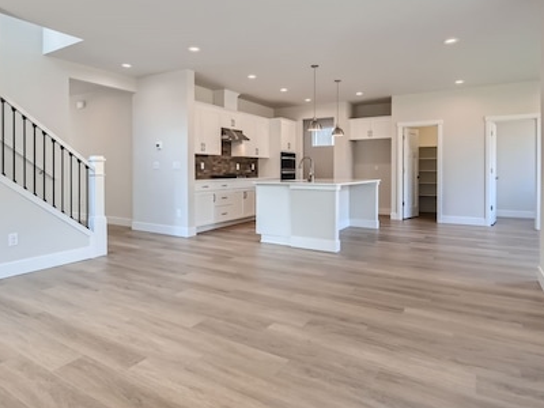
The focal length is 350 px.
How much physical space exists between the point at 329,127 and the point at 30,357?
7.50 m

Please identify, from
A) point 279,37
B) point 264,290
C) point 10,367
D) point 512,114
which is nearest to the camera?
point 10,367

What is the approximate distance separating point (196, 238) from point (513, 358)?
441 cm

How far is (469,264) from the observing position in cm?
415

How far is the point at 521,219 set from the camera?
25.6 ft

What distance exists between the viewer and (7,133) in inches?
188

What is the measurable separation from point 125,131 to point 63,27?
2833 mm

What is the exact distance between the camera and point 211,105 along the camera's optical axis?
20.5 ft

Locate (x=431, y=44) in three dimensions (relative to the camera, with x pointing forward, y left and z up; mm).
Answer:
(4497, -2076, 2103)

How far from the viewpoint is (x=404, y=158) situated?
25.0 feet

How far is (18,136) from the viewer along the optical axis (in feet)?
16.0

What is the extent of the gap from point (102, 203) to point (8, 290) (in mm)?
1604

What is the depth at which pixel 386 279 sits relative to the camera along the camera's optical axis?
3591mm

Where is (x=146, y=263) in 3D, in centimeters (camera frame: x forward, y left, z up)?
(414, 150, -68)

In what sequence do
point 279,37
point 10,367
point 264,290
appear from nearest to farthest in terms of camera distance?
point 10,367
point 264,290
point 279,37

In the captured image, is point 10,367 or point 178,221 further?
point 178,221

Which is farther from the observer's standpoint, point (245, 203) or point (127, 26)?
point (245, 203)

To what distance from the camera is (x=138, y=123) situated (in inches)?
242

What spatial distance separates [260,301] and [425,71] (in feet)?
16.0

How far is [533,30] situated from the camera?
4.11 m

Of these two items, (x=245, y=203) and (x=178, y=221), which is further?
(x=245, y=203)

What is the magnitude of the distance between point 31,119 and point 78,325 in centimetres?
261

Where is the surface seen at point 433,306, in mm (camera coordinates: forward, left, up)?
(2900, -1266, -797)
